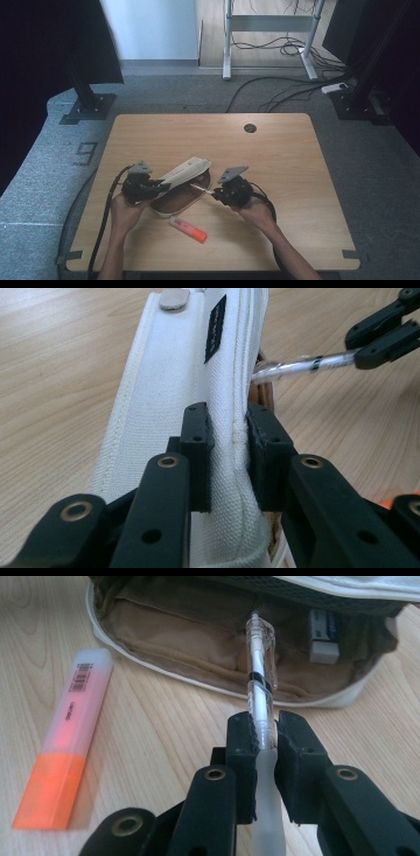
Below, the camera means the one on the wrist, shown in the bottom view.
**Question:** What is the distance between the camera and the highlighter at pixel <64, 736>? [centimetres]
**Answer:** Around 14.8 cm.

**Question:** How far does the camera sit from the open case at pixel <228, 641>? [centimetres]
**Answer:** It's 18.1 cm away.

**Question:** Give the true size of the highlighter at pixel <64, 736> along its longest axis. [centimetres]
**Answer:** It's about 11.5 cm long.

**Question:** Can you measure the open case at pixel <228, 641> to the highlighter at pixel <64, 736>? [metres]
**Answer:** ~0.118 m

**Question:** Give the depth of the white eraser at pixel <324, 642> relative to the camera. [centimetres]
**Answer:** 16.7 cm.

